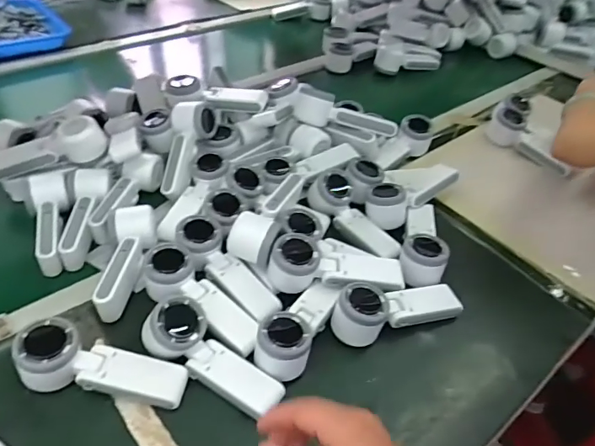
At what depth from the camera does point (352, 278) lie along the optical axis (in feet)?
1.858

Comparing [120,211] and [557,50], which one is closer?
[120,211]

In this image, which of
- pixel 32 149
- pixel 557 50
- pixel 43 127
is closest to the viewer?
pixel 32 149

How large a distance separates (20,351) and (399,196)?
497mm

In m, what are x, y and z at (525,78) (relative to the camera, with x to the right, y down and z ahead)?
(0.542, -0.344, 1.126)

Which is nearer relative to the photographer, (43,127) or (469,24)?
(43,127)

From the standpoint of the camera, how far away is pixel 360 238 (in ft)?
2.171

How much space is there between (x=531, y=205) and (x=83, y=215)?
2.317 feet

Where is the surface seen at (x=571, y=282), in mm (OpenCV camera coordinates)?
(413, 89, 712)

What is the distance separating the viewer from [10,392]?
1.556 ft

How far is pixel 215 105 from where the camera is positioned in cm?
76.6

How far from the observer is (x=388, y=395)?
51.9cm

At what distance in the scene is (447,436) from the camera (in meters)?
0.480

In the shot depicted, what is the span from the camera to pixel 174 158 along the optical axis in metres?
0.704

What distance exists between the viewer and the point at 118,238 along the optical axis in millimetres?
593

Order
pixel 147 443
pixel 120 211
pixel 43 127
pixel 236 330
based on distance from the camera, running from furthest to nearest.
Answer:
1. pixel 43 127
2. pixel 120 211
3. pixel 236 330
4. pixel 147 443

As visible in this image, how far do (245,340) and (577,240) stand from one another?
1.777 feet

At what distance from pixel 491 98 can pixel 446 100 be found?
27.2 cm

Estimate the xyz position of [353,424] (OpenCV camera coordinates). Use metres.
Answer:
(0.039, 0.141, 0.331)

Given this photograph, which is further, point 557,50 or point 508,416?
point 557,50

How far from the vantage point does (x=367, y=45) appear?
1.124 meters

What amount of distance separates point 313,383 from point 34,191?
456mm

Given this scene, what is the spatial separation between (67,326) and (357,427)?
317mm
